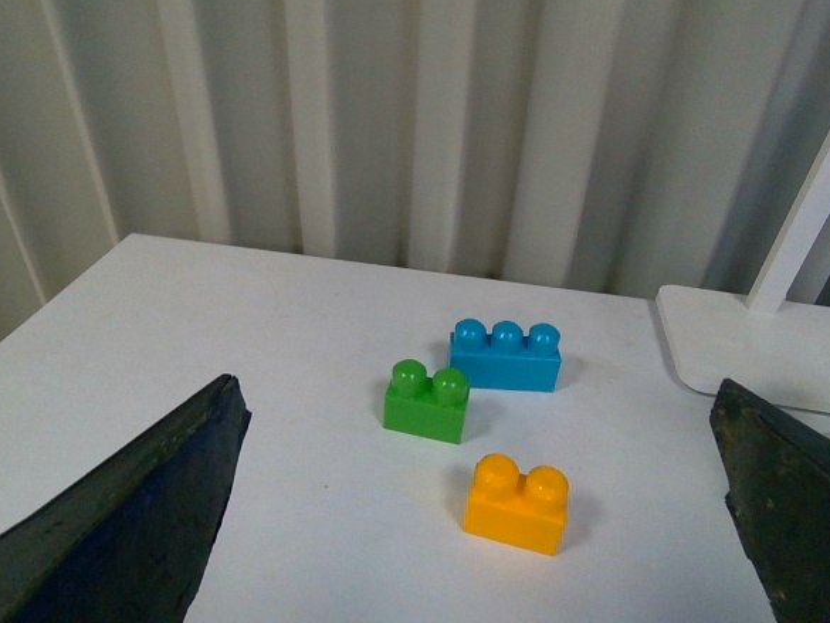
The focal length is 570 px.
Shift needed to aim at the green block located at [424, 406], excluding any forward motion? I need it in cm. 0.5 to the left / 22.8 down
Tell me the along-axis distance from the gripper's tips to the green block located at [424, 406]. I need it in cm. Digits only. 25.4
